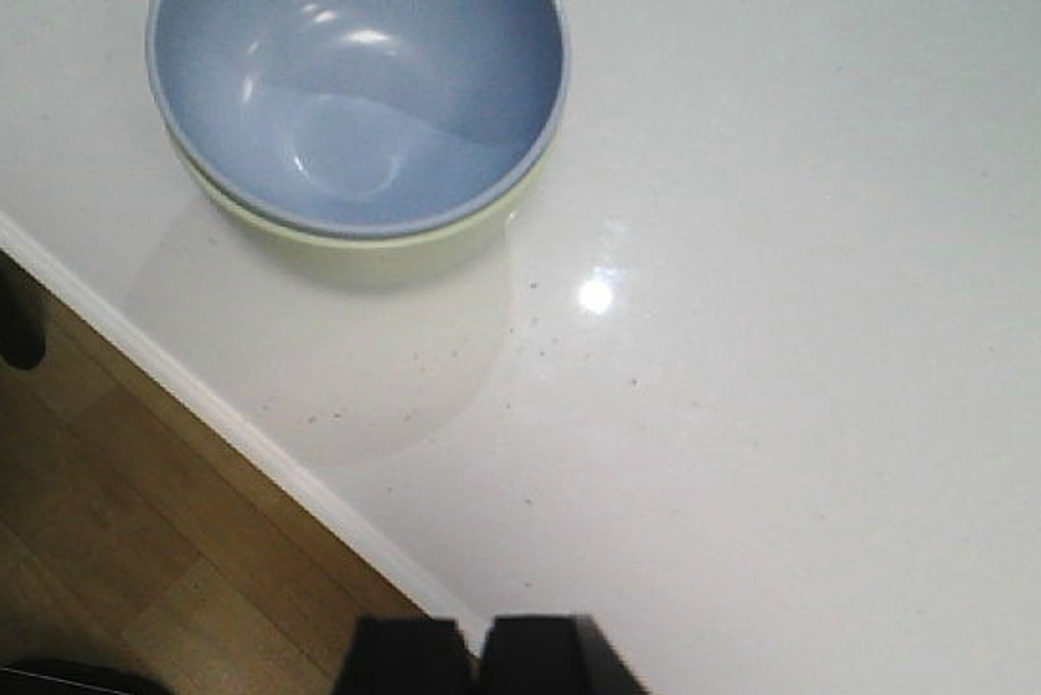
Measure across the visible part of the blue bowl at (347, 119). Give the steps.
Real size ≈ 12.2 cm
Edges: (164, 119), (558, 119)
Apparent size = 558 − 164 = 394 px
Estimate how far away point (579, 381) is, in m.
0.335
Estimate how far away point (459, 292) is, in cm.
34.8
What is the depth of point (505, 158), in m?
0.327
